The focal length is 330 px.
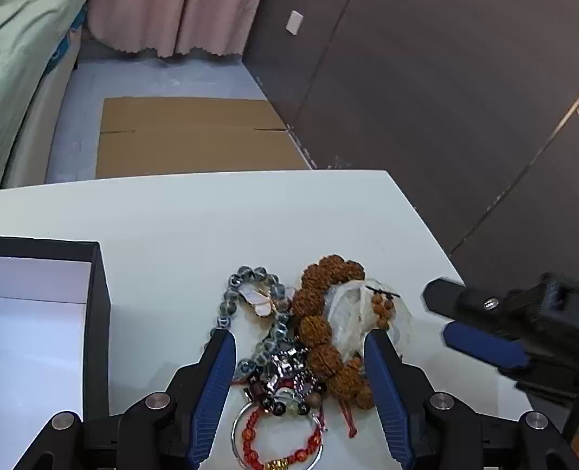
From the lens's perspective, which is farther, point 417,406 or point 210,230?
point 210,230

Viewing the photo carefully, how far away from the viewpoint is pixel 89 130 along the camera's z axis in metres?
0.90

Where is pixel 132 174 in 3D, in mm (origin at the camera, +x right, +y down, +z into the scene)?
(-432, -171, 834)

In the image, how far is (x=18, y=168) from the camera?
411 millimetres

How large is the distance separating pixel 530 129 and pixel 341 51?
2.057 feet

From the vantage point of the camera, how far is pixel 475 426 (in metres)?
0.06

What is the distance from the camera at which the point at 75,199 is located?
20.9 centimetres

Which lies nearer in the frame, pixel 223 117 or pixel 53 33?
pixel 53 33

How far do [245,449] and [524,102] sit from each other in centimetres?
65.5

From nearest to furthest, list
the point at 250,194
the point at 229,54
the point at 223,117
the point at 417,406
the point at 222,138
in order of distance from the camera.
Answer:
the point at 417,406 → the point at 250,194 → the point at 222,138 → the point at 223,117 → the point at 229,54

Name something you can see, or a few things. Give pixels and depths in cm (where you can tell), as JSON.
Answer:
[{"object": "metal ring", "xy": [279, 443]}, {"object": "grey bead bracelet", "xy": [241, 302]}, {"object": "big brown seed-bead bracelet", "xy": [322, 330]}, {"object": "white cloth pouch", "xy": [352, 313], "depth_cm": 18.4}, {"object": "white table", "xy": [165, 221], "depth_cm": 22.5}, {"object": "dark wood wall", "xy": [485, 64], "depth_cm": 51.6}]

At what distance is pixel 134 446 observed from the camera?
57 millimetres

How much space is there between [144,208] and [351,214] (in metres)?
0.17

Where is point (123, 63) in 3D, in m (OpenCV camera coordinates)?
(-0.756, -0.793, 1.242)

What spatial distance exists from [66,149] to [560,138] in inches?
47.29

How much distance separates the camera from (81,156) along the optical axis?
81.6cm

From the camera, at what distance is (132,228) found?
0.695 feet

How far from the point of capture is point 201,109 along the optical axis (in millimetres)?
1142
